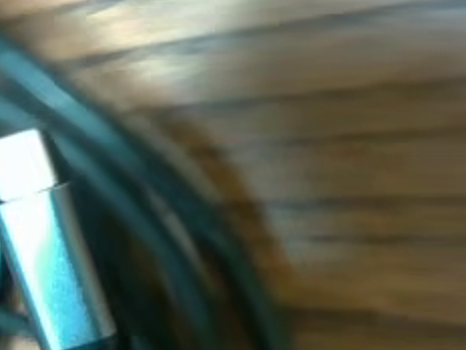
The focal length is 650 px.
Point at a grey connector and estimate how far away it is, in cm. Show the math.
Pixel: (37, 224)
Opposite edges: (8, 138), (79, 347)
Apparent size = √((79 - 8)² + (347 - 138)²) = 221 px
True size ≈ 2.8 cm
Depth = focal length · true size / apparent size = 650 · 2.8 / 221 = 8.2 cm
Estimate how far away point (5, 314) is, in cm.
10.6
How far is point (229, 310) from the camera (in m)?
0.09
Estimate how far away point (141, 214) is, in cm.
9.2
